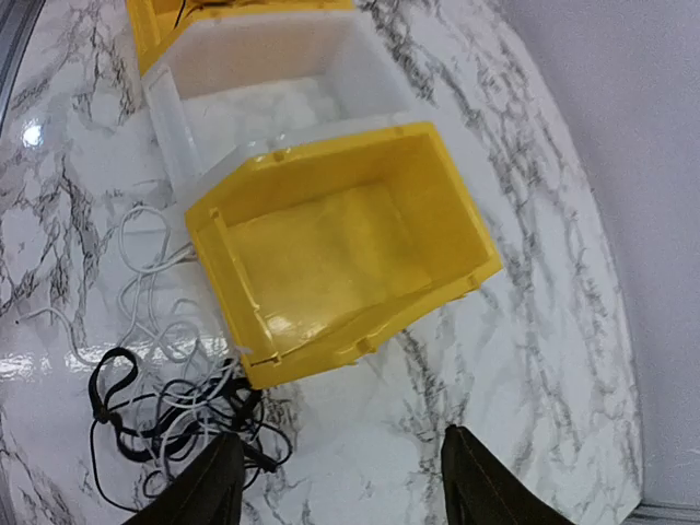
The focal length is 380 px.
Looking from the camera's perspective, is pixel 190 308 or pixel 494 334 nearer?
pixel 190 308

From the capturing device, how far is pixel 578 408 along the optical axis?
35.0 centimetres

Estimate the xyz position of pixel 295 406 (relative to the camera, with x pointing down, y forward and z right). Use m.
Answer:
(0.102, 0.247, -0.031)

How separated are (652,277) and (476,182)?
0.328 m

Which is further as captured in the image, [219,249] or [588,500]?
[588,500]

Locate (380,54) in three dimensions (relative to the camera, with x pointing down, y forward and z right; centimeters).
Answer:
(-16.1, 26.5, 3.1)

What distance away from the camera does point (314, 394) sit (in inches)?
10.01

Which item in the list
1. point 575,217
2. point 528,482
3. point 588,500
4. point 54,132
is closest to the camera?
point 54,132

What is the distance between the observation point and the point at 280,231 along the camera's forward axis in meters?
0.275

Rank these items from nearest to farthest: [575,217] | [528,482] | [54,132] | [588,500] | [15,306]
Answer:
[15,306] < [54,132] < [528,482] < [588,500] < [575,217]

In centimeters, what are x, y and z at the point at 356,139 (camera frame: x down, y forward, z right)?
(-7.5, 22.9, 0.9)

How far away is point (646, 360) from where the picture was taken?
0.422 metres

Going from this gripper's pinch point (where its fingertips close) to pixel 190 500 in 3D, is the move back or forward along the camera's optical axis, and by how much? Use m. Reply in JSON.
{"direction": "back", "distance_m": 0.033}

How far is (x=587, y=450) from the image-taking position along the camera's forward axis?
342mm

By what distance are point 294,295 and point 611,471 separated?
47.4 centimetres

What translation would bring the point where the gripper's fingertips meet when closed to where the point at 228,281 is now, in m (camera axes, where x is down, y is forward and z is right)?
(-0.039, 0.122, -0.068)

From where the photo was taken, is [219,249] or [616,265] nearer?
[219,249]

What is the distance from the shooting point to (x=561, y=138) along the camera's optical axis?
1.571ft

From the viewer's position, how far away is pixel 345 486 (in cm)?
24.2

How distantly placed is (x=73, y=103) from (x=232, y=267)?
208mm

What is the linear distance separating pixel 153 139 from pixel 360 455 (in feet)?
0.940

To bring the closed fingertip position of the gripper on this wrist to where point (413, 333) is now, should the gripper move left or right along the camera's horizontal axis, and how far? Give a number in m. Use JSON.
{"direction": "right", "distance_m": 0.058}

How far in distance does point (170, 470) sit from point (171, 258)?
0.473 ft

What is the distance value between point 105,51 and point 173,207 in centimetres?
17.7

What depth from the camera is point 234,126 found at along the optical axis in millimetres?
285

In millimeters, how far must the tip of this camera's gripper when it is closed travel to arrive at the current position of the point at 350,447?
180

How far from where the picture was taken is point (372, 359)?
278 millimetres
